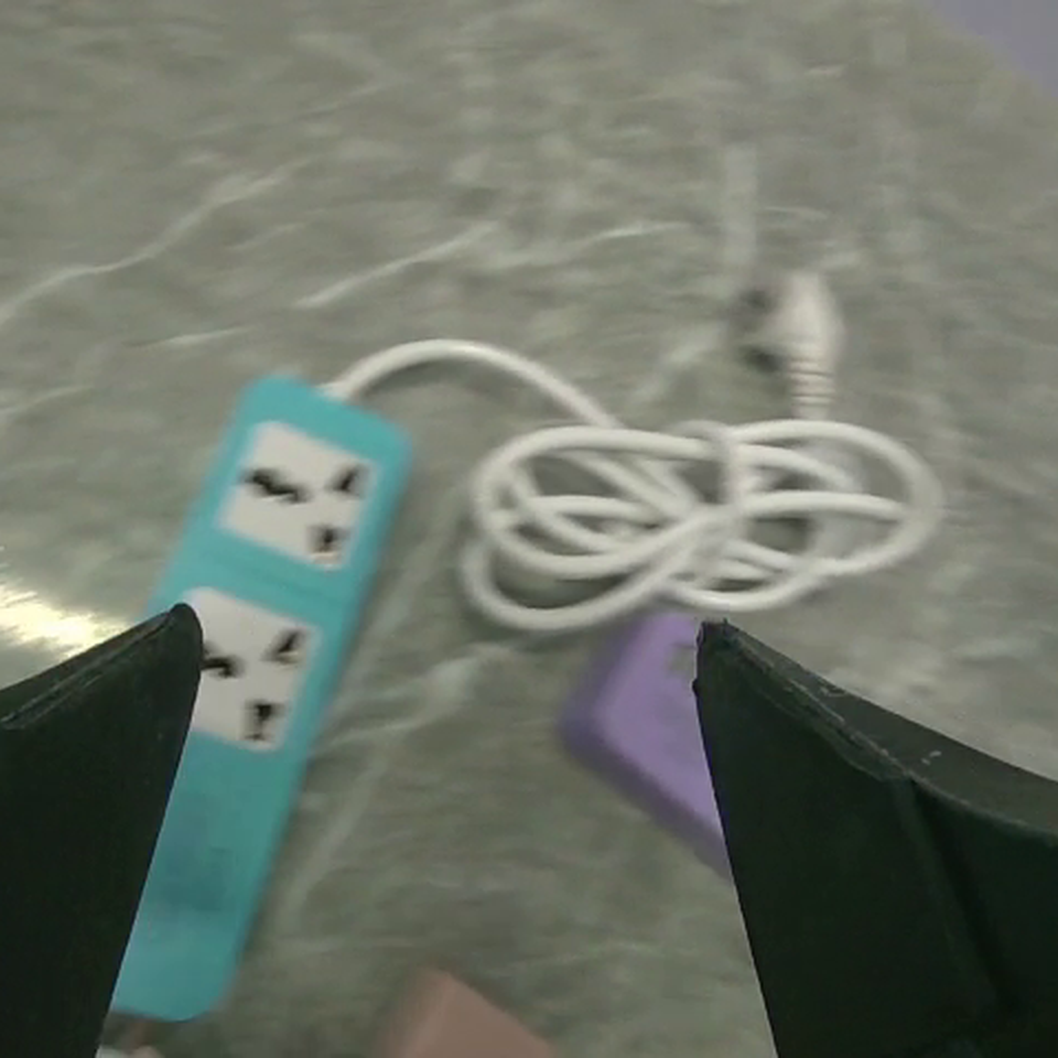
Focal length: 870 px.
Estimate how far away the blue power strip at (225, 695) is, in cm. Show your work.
Actual size ≈ 15.6 cm
Edge pixels: (116, 1007), (330, 400)
Size in the image = √((330 - 116)² + (1007 - 400)²) = 644 px
Depth = focal length · actual size / size in the image = 870 · 15.6 / 644 = 21.1 cm
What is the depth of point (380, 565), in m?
0.27
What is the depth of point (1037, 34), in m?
0.48
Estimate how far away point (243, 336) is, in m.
0.27
